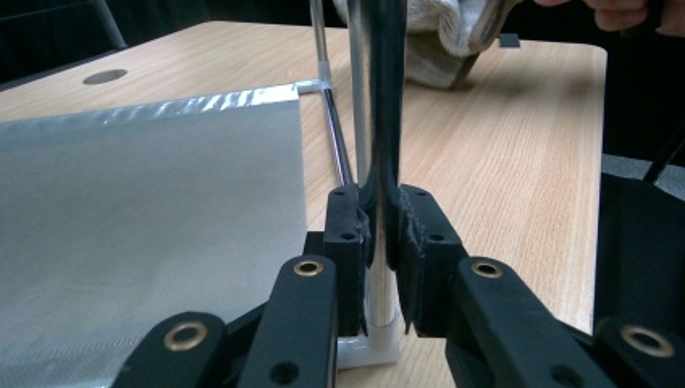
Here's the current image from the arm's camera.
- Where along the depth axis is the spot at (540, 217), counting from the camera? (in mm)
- about 183 millimetres
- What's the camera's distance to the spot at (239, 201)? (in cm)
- about 21.5 centimetres
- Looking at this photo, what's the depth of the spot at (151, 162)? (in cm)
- about 26.0 centimetres
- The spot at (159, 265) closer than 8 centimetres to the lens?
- no
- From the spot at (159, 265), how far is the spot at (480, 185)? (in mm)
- about 183 millimetres
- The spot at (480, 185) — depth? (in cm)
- about 20.7 centimetres
